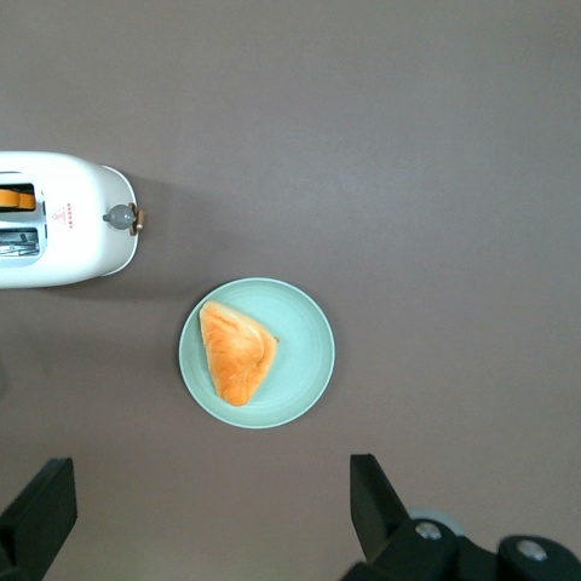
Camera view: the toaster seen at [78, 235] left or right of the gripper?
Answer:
My answer: left.
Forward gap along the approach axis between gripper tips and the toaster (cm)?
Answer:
Roughly 29.4 cm ahead of the tips.
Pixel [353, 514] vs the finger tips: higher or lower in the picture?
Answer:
Pixel [353, 514] is lower in the picture.
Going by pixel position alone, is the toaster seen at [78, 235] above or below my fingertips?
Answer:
In the frame, the toaster seen at [78, 235] is above the fingertips.
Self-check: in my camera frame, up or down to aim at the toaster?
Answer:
Looks like up.
